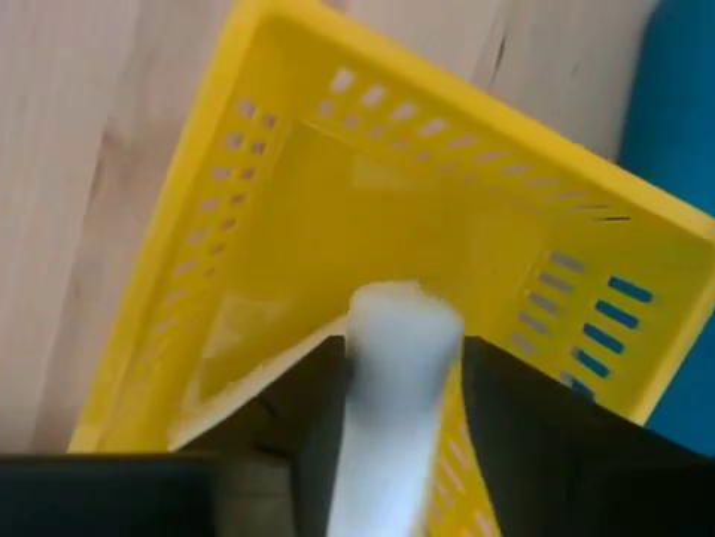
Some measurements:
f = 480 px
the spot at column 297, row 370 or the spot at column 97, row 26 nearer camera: The spot at column 297, row 370.
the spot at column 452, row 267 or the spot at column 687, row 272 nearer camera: The spot at column 687, row 272.
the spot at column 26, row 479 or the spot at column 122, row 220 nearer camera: The spot at column 26, row 479.
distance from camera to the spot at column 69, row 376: 152 mm.
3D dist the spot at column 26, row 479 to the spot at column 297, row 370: 52 mm.
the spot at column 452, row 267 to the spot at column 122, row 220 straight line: 101 mm.
